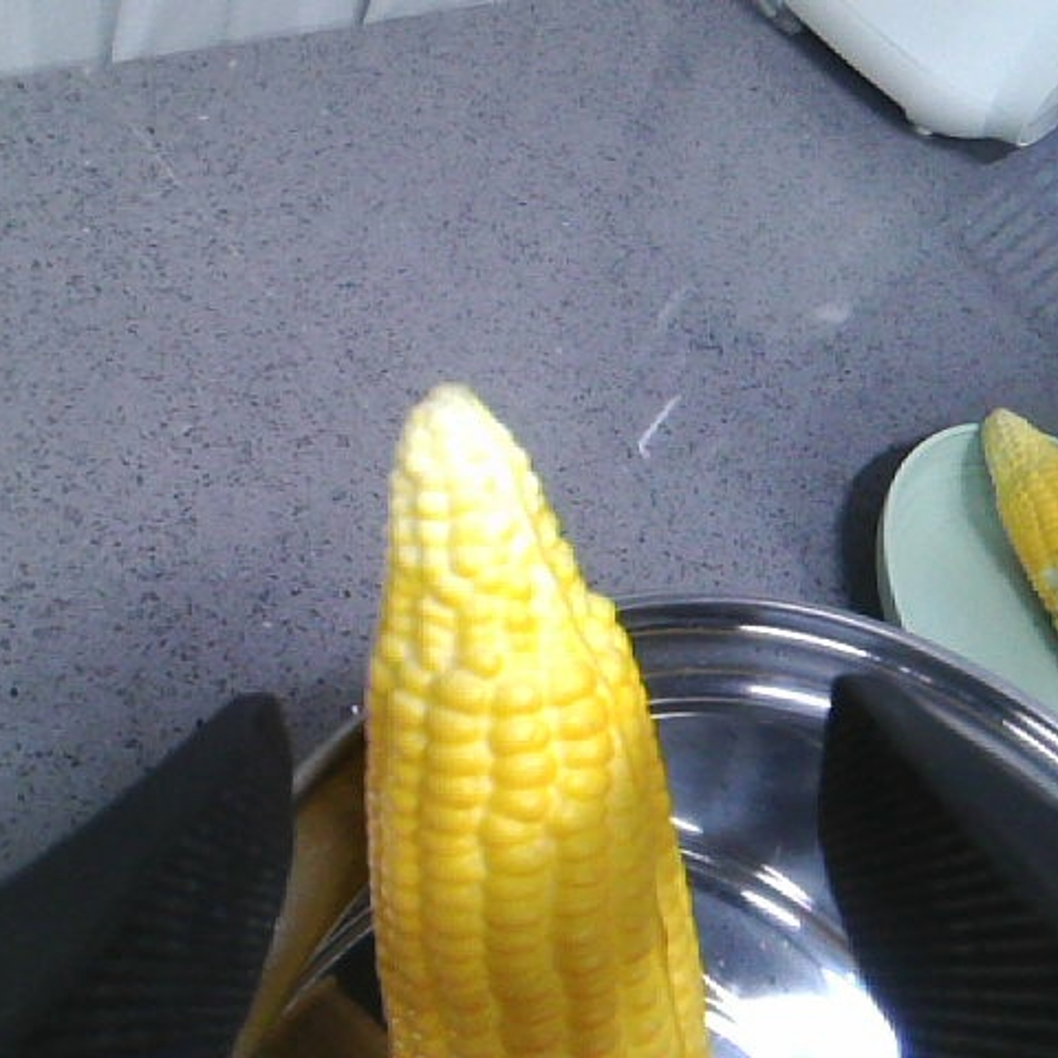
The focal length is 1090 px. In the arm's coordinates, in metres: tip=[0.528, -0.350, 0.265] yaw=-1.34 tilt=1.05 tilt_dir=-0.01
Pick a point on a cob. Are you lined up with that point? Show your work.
Cob: pixel (516, 772)
Going straight down, the gripper lands at: (486, 812)
Gap right in the image ≈ 0.002 m
Gap up in the image ≈ 0.005 m
Image right, in the arm's axes = (cos(yaw), sin(yaw)) = (cos(-1.34), sin(-1.34)) = (0.229, -0.973)
Image up, in the arm's axes = (-sin(yaw), cos(yaw)) = (0.973, 0.229)
Move = gap right × image right + gap up × image up = 0.002 × (0.229, -0.973) + 0.005 × (0.973, 0.229) = (0.005, -0.001) m
Goal = tip + move = (0.528, -0.350) + (0.005, -0.001) = (0.533, -0.351) m
Length of the move = √(0.005² + (-0.001)²) = 0.005 m
Lined up (within 0.02 m)? 0.005 < 0.02, so yes
